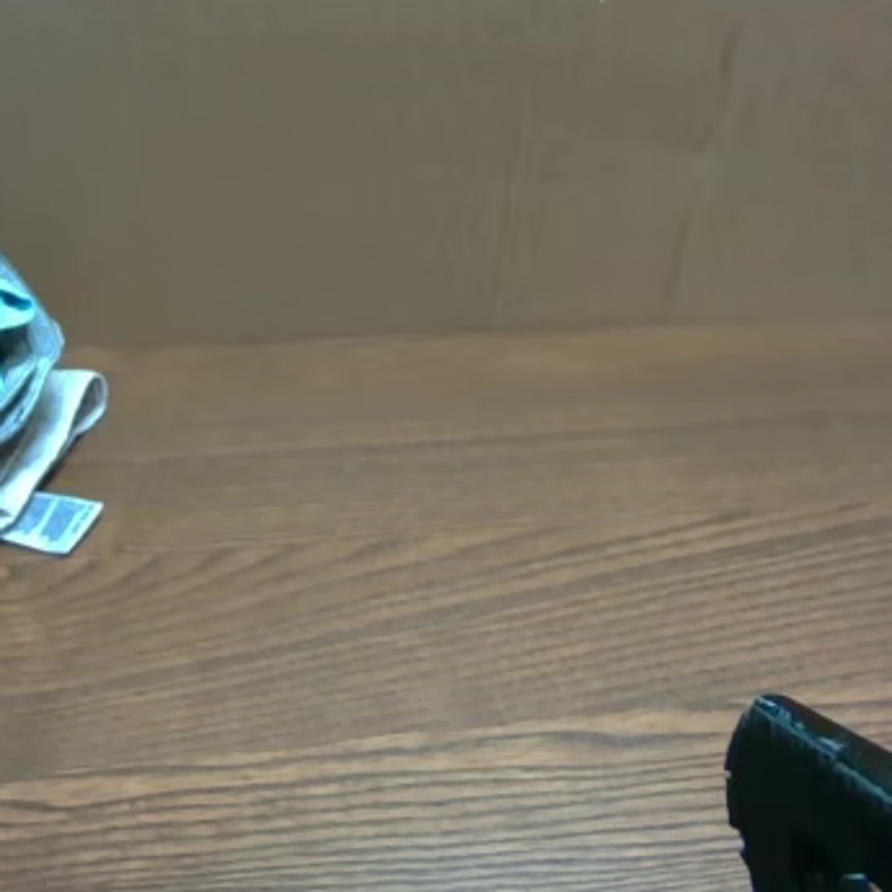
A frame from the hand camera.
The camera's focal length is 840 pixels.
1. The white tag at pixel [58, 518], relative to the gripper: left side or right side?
Left, as far as I can tell.
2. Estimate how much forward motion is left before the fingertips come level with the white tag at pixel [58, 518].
28.1 cm more.
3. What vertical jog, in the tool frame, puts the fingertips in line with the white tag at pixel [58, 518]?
Move the gripper 14.9 cm down.
